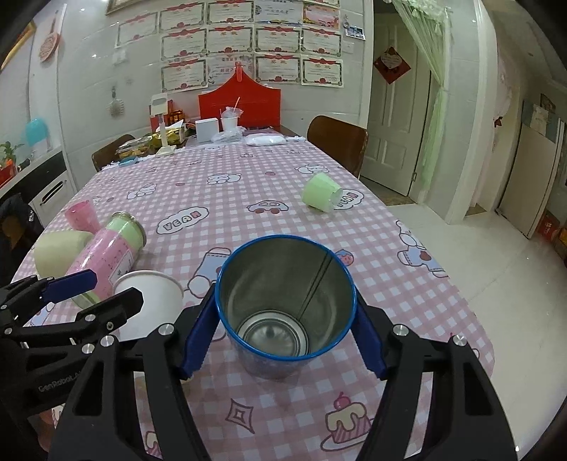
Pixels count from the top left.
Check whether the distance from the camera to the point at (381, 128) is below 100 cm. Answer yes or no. no
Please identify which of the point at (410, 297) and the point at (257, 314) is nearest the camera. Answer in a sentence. The point at (410, 297) and the point at (257, 314) differ in depth, and the closer of them is the point at (257, 314).
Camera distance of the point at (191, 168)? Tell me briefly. The point at (191, 168) sits 54.1 cm from the camera.
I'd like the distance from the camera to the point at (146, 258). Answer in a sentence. The point at (146, 258) has a depth from the camera of 26.7 cm.
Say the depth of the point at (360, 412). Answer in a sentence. The camera is separated from the point at (360, 412) by 12.6 cm.
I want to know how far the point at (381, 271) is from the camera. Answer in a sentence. The distance from the camera to the point at (381, 271) is 25.7 cm.
